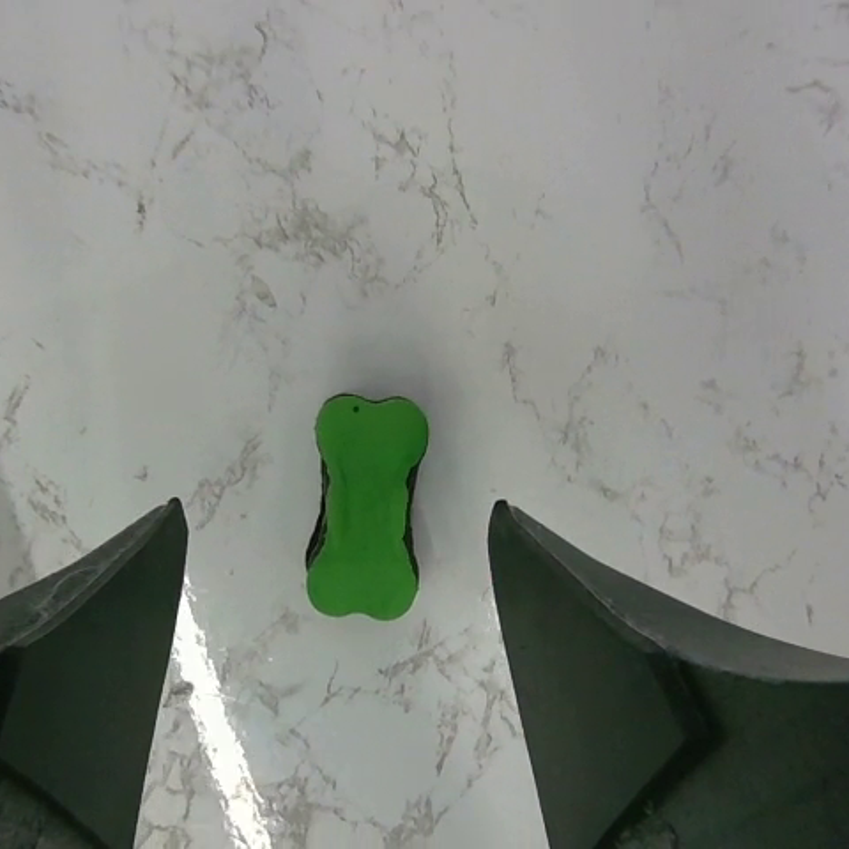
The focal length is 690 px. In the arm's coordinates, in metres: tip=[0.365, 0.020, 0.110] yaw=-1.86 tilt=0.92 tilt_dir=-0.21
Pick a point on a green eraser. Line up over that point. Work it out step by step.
Green eraser: at (372, 443)
Going straight down, the gripper lands at: (360, 502)
Offset right in the image ≈ 0.003 m
Offset up in the image ≈ 0.020 m
Image right, in the arm's axes = (cos(yaw), sin(yaw)) = (cos(-1.86), sin(-1.86)) = (-0.285, -0.958)
Image up, in the arm's axes = (-sin(yaw), cos(yaw)) = (0.958, -0.285)
Move = offset right × image right + offset up × image up = 0.003 × (-0.285, -0.958) + 0.020 × (0.958, -0.285) = (0.018, -0.009) m
Goal = tip + move = (0.365, 0.020) + (0.018, -0.009) = (0.383, 0.011) m
Distance to move = √(0.018² + (-0.009)²) = 0.02012 m
Lined up before moving (within 0.02 m)? 0.02012 ≥ 0.02, so no
